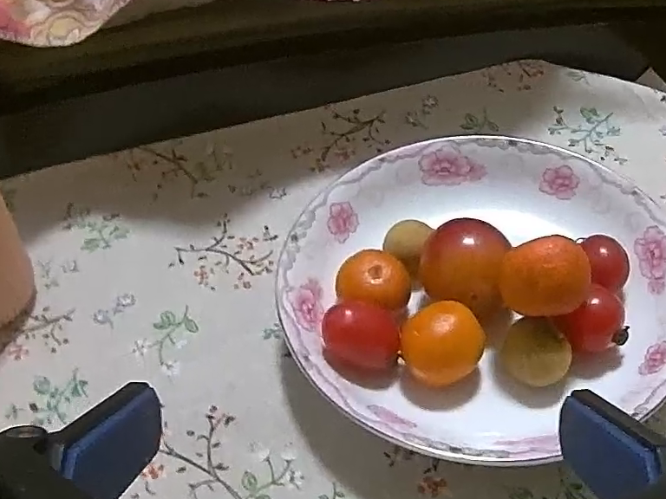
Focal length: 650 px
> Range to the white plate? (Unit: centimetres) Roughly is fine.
33
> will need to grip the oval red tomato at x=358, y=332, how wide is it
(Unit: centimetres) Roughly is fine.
3
